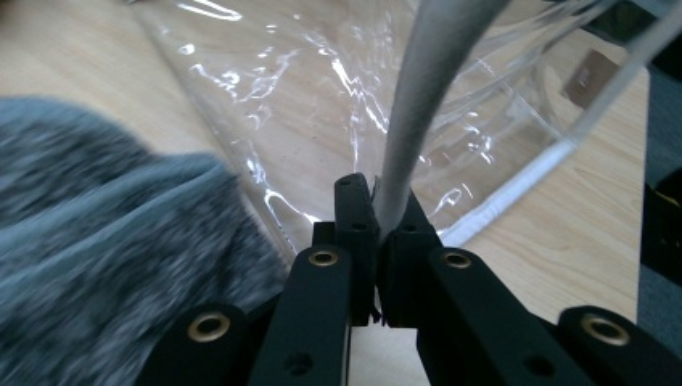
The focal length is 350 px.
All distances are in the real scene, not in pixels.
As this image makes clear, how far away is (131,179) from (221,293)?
4.8 cm

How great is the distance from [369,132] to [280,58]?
3.00 inches

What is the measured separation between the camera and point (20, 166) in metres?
0.097

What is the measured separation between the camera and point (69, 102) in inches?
7.03

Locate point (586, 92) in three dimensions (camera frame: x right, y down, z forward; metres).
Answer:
(0.185, -0.076, 0.261)

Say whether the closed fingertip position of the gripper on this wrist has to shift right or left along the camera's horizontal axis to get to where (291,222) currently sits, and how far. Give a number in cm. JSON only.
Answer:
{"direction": "left", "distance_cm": 3.2}

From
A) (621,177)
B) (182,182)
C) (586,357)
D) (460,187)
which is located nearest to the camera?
(586,357)

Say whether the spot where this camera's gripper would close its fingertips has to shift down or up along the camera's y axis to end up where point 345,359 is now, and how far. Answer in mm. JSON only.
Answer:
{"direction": "down", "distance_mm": 18}

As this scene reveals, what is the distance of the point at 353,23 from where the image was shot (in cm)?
25.5

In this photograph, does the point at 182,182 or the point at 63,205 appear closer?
the point at 63,205

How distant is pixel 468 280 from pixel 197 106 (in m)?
0.175

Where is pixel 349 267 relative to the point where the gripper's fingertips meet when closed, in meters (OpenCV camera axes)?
(-0.007, 0.009, -0.041)

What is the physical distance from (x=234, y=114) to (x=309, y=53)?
71 millimetres

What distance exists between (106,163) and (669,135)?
5.410 feet

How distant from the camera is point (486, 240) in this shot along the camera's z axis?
185 millimetres

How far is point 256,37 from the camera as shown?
0.748 feet

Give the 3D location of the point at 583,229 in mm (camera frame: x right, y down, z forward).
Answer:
(141, 21, 202)

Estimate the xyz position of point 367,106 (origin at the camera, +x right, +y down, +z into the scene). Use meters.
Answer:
(0.017, -0.053, 0.217)

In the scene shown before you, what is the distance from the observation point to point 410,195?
10.1cm

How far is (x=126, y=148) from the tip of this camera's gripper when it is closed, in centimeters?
8.4

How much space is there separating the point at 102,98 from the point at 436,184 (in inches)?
7.33

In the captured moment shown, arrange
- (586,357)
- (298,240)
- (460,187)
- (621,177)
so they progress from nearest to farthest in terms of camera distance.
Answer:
(586,357)
(298,240)
(460,187)
(621,177)

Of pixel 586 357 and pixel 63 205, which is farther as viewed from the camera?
pixel 63 205

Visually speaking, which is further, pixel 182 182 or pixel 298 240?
pixel 298 240

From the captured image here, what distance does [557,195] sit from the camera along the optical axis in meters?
0.211

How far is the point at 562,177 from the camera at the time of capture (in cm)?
21.9

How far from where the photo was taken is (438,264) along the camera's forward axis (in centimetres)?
7.2
